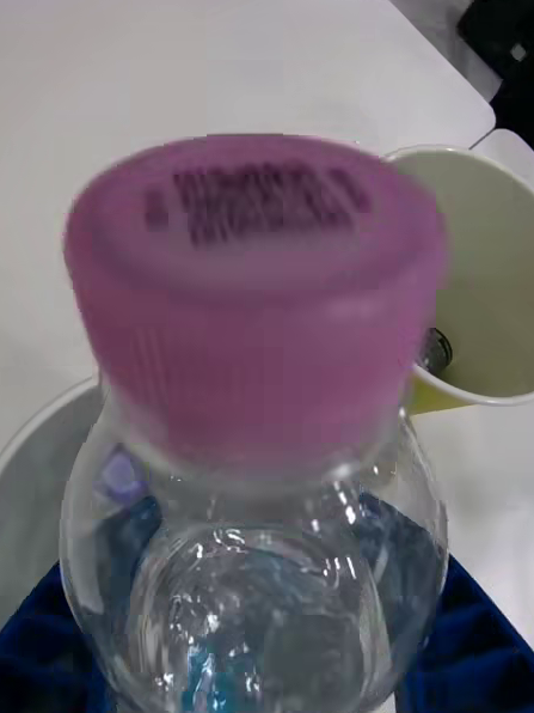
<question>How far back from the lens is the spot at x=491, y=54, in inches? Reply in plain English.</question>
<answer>The spot at x=491, y=54 sits 80.8 in from the camera.</answer>
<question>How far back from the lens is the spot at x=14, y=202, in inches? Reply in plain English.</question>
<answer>The spot at x=14, y=202 sits 19.3 in from the camera.</answer>
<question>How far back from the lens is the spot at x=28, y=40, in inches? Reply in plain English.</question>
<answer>The spot at x=28, y=40 sits 21.9 in from the camera.</answer>
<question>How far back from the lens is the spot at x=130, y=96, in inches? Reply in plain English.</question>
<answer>The spot at x=130, y=96 sits 22.4 in from the camera.</answer>
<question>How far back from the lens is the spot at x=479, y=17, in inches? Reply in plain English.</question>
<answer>The spot at x=479, y=17 sits 82.3 in from the camera.</answer>
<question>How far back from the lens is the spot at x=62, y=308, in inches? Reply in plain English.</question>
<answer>The spot at x=62, y=308 sits 18.5 in from the camera.</answer>
